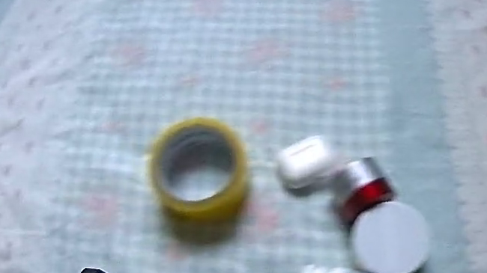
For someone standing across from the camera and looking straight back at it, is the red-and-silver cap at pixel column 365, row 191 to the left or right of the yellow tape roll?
Left.
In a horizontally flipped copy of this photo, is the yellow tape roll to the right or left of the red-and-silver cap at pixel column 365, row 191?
Right.
